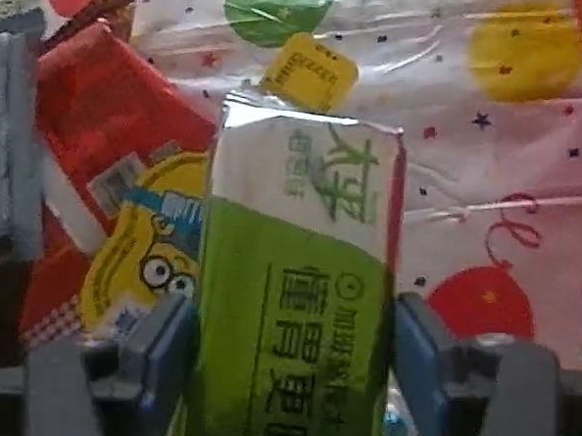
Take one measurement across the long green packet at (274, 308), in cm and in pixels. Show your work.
True span ≈ 3.3 cm
Opposite edges: (198, 299), (388, 323)
Apparent span = √((388 - 198)² + (323 - 299)²) = 192 px
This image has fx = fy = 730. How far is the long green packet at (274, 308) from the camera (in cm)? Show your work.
Distance = focal length × true span / apparent span = 730 × 3.3 / 192 = 12.5 cm
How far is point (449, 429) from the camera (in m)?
0.094
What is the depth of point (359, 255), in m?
0.127
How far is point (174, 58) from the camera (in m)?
0.283
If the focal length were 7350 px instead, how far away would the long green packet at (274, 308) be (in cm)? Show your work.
Distance = focal length × true span / apparent span = 7350 × 3.3 / 192 = 126.3 cm
